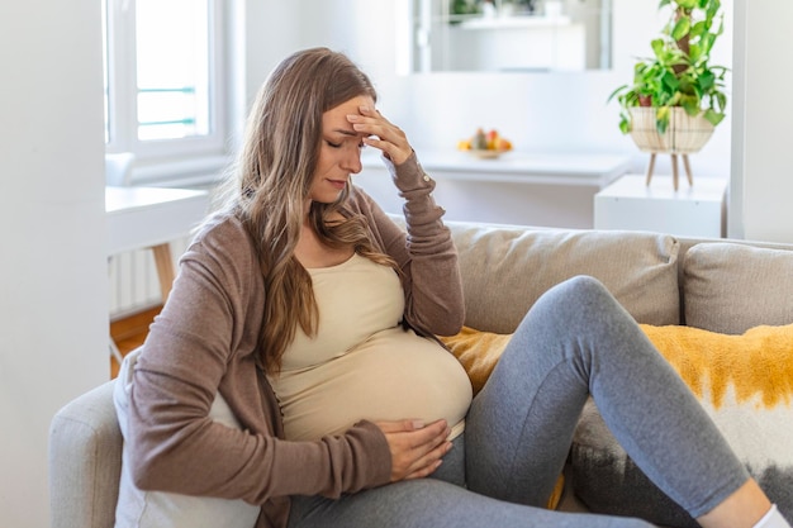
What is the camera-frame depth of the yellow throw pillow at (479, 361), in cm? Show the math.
Edges: (441, 337), (476, 394)
True size parallel to the image plane ~ 11.7 cm
Size in pixels = sqrt((476 - 441)**2 + (394 - 337)**2) = 67 px
Focal length ~ 1020 px
Distance = focal length * true size / size in pixels = 1020 * 11.7 / 67 = 178.1 cm
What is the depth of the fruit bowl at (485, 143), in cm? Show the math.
Edges: (457, 142), (513, 147)
True size parallel to the image plane ~ 21.7 cm
Size in pixels = sqrt((513 - 457)**2 + (147 - 142)**2) = 56 px
Distance = focal length * true size / size in pixels = 1020 * 21.7 / 56 = 395.2 cm
